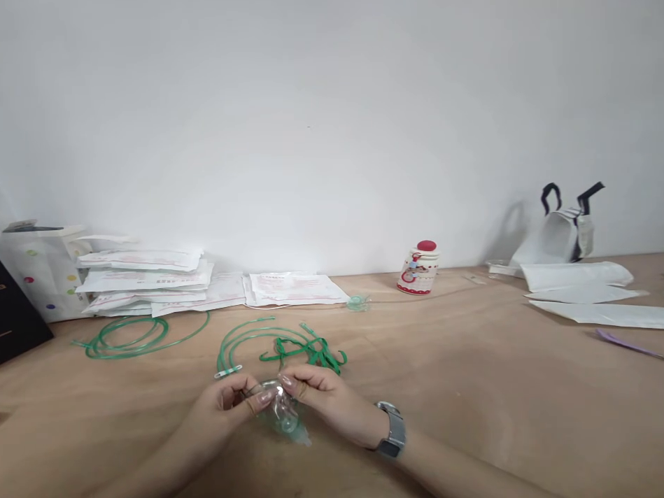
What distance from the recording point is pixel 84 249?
1.161 feet

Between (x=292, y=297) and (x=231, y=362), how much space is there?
237 mm

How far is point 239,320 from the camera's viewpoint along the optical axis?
1.480 ft

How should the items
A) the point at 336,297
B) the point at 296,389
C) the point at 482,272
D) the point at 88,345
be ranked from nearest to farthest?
1. the point at 296,389
2. the point at 88,345
3. the point at 336,297
4. the point at 482,272

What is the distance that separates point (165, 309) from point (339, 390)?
1.262ft

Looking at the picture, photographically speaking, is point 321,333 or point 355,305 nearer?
point 321,333

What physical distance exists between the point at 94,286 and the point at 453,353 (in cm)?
68.8

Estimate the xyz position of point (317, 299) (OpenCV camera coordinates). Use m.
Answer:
(-0.039, 0.166, 0.566)

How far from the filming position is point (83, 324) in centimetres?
33.9

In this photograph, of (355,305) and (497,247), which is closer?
(355,305)

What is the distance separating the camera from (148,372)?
284 mm

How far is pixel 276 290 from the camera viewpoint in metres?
0.561

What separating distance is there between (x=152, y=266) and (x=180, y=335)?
7.70 inches

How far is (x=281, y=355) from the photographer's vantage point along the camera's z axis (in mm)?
370

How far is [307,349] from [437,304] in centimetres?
39.1

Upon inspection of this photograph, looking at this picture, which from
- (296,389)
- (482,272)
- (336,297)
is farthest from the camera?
(482,272)

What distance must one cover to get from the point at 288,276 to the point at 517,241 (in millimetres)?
791

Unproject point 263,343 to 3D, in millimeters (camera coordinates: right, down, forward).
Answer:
(-128, 238, 397)

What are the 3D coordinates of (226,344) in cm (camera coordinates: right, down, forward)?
(-18.7, 23.3, 36.4)

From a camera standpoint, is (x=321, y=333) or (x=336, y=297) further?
(x=336, y=297)

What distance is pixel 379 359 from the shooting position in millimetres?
414

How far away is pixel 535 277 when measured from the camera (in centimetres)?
76.7

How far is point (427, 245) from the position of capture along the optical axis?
641 mm
